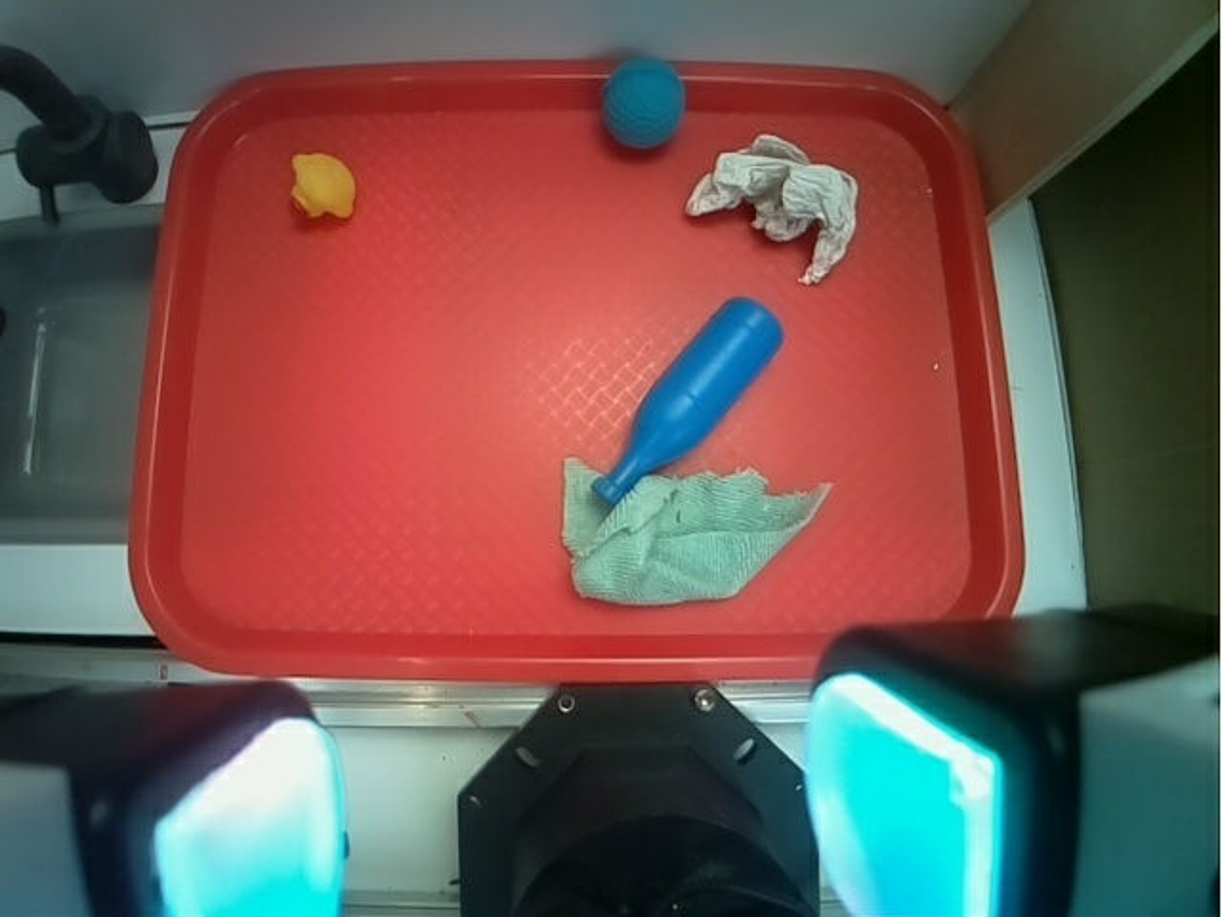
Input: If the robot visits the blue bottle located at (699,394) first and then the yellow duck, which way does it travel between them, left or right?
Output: left
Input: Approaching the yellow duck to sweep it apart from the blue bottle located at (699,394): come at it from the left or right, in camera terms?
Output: right
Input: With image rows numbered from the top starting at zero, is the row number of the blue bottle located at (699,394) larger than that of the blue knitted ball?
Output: yes
